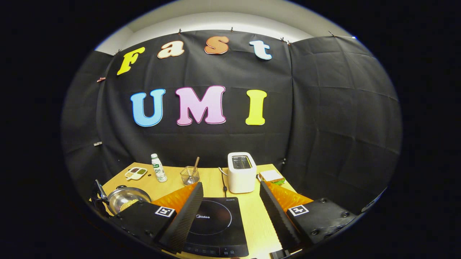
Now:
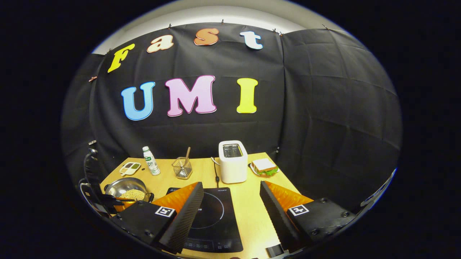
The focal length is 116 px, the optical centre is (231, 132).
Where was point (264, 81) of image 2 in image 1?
[273, 93]
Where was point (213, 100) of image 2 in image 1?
[223, 111]
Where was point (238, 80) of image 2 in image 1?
[248, 92]
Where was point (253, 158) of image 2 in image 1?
[261, 169]
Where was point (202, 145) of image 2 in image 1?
[211, 155]
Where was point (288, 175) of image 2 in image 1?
[294, 186]
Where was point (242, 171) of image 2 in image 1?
[250, 182]
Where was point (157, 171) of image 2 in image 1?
[164, 178]
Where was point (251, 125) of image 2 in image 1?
[260, 136]
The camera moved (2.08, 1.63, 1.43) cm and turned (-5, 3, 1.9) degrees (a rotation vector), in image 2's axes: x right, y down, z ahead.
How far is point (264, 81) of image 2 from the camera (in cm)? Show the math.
Same point in image 1: (273, 93)
Lens distortion: too large to triangulate
Depth by eye ≈ 91.0 cm
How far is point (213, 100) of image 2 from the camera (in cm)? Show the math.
Same point in image 1: (223, 111)
Lens distortion: too large to triangulate
Depth by eye ≈ 85.9 cm
